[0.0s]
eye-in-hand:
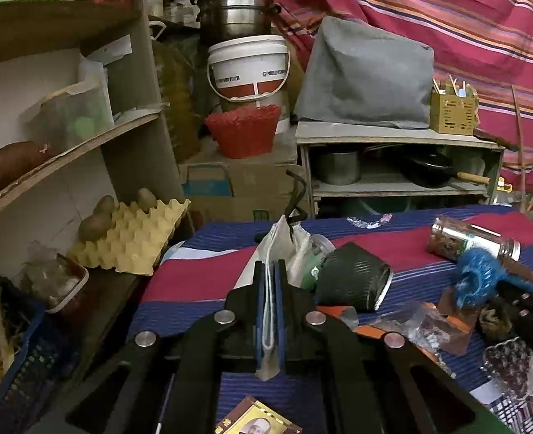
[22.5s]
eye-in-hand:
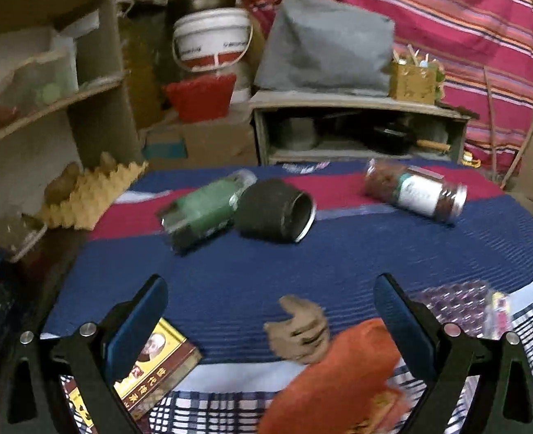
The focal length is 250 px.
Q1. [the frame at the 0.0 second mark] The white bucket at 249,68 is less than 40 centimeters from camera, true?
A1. no

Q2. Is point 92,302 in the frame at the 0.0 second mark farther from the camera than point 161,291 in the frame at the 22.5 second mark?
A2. yes

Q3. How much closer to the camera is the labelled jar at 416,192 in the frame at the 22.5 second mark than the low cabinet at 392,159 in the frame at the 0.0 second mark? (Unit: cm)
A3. 58.4

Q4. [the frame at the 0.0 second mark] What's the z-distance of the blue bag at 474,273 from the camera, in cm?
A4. 19.3

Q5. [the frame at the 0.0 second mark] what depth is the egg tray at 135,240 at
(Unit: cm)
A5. 55.3

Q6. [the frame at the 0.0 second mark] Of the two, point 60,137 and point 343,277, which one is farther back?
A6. point 60,137

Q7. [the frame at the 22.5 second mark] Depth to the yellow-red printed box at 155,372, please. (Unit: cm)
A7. 15.1

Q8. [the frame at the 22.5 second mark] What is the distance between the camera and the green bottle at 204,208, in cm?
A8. 28.0

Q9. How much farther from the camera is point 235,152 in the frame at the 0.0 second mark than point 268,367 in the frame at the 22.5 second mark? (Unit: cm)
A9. 53.3

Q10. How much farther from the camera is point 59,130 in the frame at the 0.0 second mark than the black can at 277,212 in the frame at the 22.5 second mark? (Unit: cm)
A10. 7.0

